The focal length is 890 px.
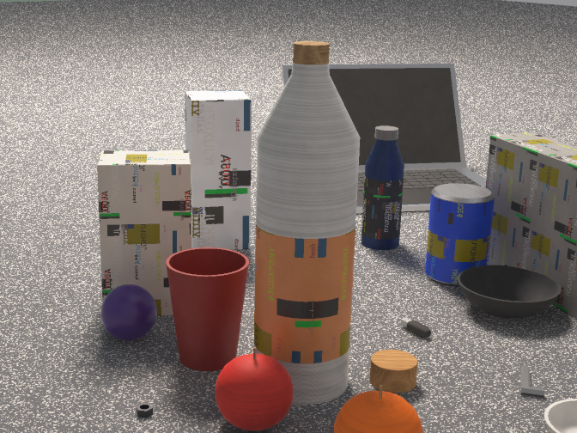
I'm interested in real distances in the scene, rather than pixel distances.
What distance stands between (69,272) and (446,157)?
0.757 metres

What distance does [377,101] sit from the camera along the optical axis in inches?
61.97

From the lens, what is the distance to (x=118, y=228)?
929 millimetres

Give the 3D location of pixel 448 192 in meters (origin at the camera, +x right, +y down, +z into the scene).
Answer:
(0.189, -0.029, 1.062)

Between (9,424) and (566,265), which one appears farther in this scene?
(566,265)

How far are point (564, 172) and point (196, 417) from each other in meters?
0.490

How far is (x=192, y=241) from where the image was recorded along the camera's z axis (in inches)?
45.68

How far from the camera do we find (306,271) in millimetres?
754

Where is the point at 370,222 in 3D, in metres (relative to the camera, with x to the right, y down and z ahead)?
(0.108, 0.007, 1.184)

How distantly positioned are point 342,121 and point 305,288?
14.4 centimetres

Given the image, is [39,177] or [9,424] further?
[39,177]

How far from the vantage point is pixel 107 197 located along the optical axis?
3.012ft

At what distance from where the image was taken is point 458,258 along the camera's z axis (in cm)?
105.6

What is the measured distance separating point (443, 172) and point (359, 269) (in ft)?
1.578

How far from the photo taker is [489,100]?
2.311 meters

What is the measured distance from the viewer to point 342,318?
0.784 m
